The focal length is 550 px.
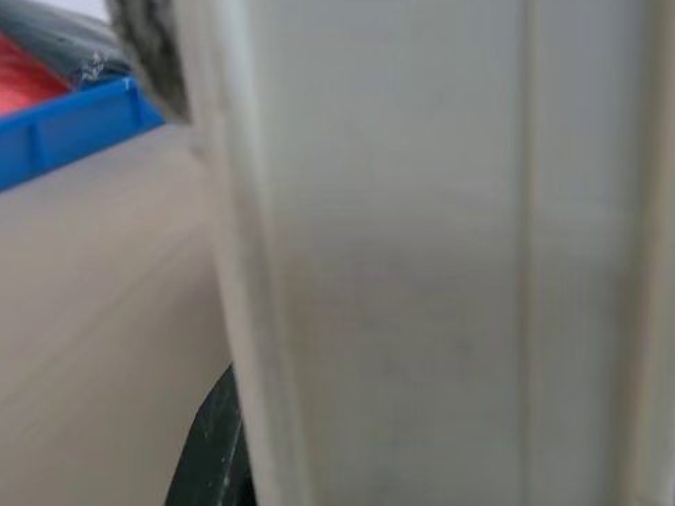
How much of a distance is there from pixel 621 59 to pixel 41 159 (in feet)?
1.774

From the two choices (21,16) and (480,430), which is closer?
(480,430)

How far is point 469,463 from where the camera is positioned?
0.189 ft

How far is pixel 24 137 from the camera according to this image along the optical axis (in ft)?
1.575

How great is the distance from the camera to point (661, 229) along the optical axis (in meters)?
0.054

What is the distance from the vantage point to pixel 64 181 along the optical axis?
0.510 meters

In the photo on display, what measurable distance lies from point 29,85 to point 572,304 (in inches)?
24.96

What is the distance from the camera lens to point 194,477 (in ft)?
0.211

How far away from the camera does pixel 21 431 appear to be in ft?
0.865

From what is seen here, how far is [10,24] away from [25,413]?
426 millimetres

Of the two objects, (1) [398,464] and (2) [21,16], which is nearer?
(1) [398,464]

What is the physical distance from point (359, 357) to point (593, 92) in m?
0.035

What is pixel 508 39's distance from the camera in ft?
0.165

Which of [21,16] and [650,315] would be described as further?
[21,16]

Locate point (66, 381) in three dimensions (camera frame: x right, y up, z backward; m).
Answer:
(-0.141, -0.067, -0.292)

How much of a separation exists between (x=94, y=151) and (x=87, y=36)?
0.115 metres

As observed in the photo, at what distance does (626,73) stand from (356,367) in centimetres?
3.9

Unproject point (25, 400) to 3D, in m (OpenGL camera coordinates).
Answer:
(-0.155, -0.074, -0.281)

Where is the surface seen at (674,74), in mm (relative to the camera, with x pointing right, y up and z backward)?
(32, 17, -50)

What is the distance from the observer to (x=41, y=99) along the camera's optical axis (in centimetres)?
55.3

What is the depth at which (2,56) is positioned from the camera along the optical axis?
58.3 cm
